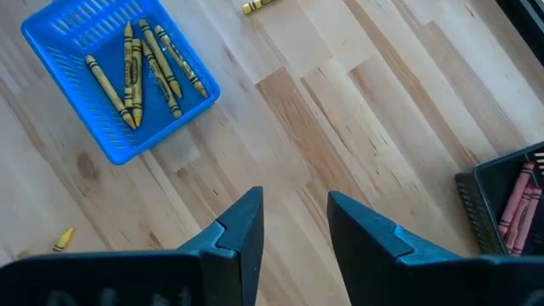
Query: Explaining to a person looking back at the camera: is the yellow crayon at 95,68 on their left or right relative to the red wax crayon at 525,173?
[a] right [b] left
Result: a
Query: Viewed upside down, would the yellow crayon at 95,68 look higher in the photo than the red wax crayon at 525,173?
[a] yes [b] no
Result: b
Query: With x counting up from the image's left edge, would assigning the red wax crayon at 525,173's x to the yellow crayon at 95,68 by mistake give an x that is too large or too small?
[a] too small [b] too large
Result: b
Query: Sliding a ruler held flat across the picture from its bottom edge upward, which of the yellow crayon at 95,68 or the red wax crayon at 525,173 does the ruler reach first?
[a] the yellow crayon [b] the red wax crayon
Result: b
